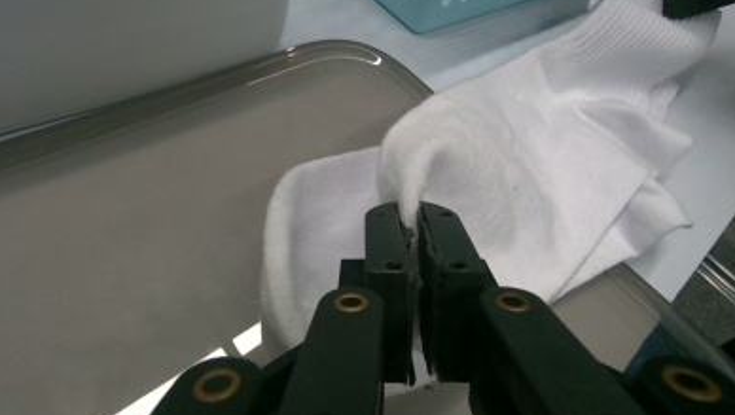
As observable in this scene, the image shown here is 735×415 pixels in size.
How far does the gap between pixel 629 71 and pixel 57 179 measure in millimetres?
260

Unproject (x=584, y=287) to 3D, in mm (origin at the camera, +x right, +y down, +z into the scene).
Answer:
(81, 30, 152)

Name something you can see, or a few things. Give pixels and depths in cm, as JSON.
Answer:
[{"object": "sock", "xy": [533, 158], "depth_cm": 17.2}, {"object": "tray", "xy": [154, 222], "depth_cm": 13.4}]

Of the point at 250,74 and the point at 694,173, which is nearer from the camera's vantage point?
the point at 250,74

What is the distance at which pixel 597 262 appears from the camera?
0.150 metres

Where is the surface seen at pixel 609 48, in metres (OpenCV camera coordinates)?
(0.122, -0.080, 0.208)

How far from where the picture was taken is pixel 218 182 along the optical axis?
0.483 ft

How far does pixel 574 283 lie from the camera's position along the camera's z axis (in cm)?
13.9

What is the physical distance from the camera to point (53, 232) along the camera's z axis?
0.125 metres

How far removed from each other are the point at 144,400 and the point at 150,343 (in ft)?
0.049

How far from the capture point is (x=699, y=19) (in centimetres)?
22.4

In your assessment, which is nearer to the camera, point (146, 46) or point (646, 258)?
point (146, 46)

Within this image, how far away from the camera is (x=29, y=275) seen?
0.116 meters

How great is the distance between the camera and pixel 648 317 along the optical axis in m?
0.153

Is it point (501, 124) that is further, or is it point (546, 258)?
point (501, 124)

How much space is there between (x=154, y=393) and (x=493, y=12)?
268mm

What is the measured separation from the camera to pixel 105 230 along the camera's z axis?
12.8 centimetres

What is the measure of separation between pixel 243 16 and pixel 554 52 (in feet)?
0.488
